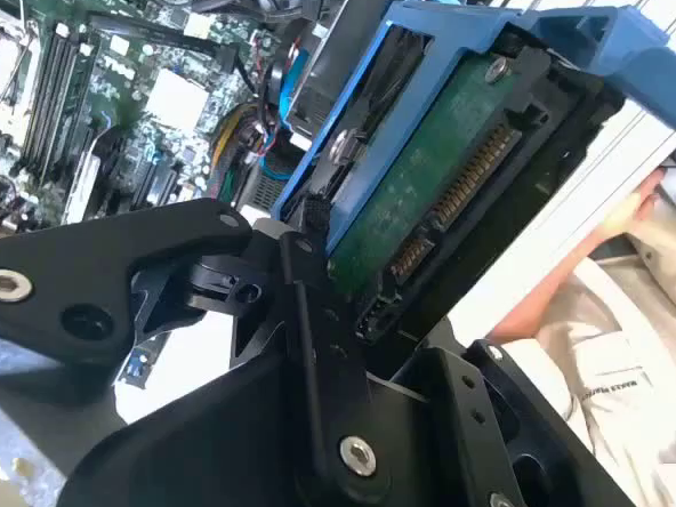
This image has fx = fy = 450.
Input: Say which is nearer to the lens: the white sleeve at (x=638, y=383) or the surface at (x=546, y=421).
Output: surface at (x=546, y=421)
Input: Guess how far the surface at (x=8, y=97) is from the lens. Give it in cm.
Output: 39.6
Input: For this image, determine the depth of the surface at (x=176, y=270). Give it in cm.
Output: 9.6
